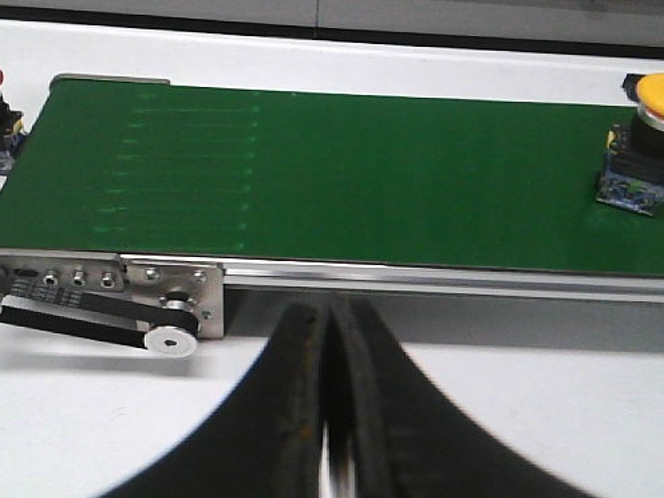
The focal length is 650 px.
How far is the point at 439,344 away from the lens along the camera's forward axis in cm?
40.0

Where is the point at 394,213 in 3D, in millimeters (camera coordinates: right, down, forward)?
(35, -20, 370)

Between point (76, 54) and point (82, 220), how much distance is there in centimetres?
27.9

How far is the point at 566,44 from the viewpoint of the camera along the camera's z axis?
61.8 cm

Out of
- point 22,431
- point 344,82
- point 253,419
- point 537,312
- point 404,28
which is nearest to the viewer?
point 253,419

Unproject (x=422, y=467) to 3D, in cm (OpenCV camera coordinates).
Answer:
(0.9, 2.2, 6.9)

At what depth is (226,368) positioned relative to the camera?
38.0 cm

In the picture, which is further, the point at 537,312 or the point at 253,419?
the point at 537,312

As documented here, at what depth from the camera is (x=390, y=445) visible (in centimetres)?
7.4

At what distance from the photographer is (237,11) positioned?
59.3 cm

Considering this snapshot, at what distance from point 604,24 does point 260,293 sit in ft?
1.385

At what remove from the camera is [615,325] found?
0.418 m

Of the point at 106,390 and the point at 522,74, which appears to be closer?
the point at 106,390

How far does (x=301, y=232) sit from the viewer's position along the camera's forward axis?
1.168 feet

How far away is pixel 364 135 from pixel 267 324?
0.433 ft

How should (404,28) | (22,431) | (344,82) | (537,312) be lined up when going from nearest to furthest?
(22,431) < (537,312) < (344,82) < (404,28)

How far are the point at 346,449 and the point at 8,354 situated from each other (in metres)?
0.333

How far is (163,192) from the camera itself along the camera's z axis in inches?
14.52

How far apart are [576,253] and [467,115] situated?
0.405 feet

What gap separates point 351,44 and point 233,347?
340 millimetres

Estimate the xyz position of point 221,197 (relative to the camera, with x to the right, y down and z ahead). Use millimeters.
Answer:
(-62, -29, 369)

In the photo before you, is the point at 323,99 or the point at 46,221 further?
the point at 323,99

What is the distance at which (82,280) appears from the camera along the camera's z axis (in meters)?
0.339
